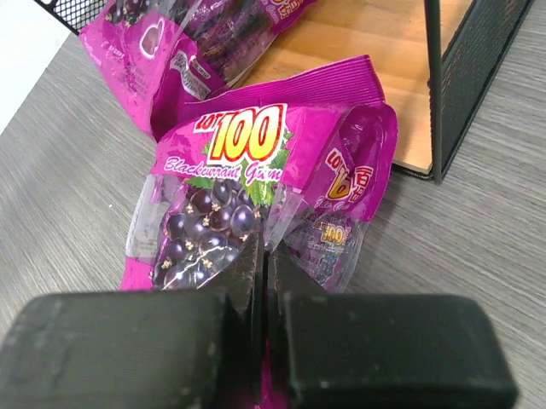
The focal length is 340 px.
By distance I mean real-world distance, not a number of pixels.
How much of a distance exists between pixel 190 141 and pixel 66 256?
20.9 cm

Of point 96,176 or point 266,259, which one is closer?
point 266,259

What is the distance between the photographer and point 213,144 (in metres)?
0.17

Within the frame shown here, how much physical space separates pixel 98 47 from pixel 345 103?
0.19m

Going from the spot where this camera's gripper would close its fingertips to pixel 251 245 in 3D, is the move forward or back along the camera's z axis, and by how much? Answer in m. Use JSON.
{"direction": "back", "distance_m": 0.023}

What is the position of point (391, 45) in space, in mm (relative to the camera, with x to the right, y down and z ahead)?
(74, -100, 210)

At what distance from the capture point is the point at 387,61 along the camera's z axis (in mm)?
208

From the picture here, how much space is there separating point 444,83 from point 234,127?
9.6 centimetres

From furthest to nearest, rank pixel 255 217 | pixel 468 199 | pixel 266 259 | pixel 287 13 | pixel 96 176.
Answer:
1. pixel 96 176
2. pixel 287 13
3. pixel 468 199
4. pixel 255 217
5. pixel 266 259

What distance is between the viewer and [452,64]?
0.386ft

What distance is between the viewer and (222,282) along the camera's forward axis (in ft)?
0.29

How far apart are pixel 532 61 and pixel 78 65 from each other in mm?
452

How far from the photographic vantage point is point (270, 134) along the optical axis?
15.5cm

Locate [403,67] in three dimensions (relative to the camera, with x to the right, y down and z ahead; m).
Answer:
(0.079, -0.083, 0.202)

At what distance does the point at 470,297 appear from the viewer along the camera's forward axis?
0.17 meters

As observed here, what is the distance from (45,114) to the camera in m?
0.40

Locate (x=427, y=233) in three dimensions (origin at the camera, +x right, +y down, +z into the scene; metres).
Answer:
(0.084, 0.016, 0.182)

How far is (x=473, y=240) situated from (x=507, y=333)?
45mm

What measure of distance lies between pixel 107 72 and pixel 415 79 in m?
0.21

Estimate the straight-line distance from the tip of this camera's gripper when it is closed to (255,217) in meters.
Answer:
0.01

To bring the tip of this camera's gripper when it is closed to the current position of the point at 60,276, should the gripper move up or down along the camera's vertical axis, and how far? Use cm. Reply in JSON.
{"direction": "down", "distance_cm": 4.9}

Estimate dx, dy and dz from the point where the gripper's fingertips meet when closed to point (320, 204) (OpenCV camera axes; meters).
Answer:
(0.023, -0.018, 0.001)

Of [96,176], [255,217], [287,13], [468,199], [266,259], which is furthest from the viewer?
[96,176]

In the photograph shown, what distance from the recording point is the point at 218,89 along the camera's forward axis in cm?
22.8

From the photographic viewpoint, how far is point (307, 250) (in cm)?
15.1

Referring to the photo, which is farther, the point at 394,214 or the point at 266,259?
the point at 394,214

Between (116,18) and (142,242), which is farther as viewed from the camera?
(116,18)
